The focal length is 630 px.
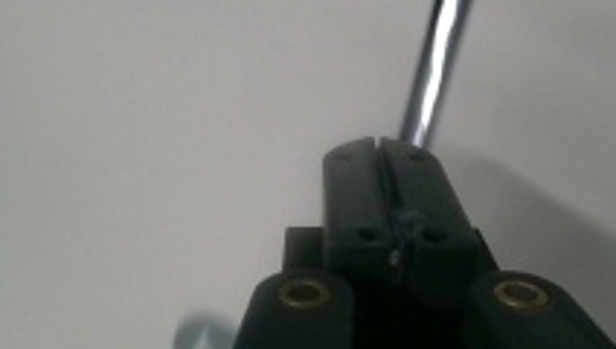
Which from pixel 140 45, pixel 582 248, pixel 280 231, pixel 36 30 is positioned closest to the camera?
pixel 582 248

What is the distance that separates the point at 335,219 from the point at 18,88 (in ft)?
0.535

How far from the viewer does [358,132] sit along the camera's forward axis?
0.487ft

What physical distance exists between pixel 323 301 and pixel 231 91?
10.6 cm

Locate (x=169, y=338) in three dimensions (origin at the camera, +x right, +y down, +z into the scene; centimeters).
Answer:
(-3.3, 3.9, 15.1)

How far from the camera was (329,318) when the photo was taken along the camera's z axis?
0.227 ft

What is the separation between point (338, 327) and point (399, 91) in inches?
3.52

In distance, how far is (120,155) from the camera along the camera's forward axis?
179 millimetres

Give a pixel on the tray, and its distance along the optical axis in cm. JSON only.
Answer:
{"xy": [59, 109], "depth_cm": 19.7}

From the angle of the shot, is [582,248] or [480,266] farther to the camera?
[582,248]

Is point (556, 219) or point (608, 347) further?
point (556, 219)

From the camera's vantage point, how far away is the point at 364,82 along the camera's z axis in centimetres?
15.2

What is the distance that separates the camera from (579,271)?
117mm

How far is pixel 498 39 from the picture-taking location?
0.141 m

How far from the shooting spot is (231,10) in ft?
0.592

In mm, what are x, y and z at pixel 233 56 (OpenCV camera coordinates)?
(-20, -32, 174)

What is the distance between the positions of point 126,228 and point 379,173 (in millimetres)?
92

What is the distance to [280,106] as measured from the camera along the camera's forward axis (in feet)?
0.528
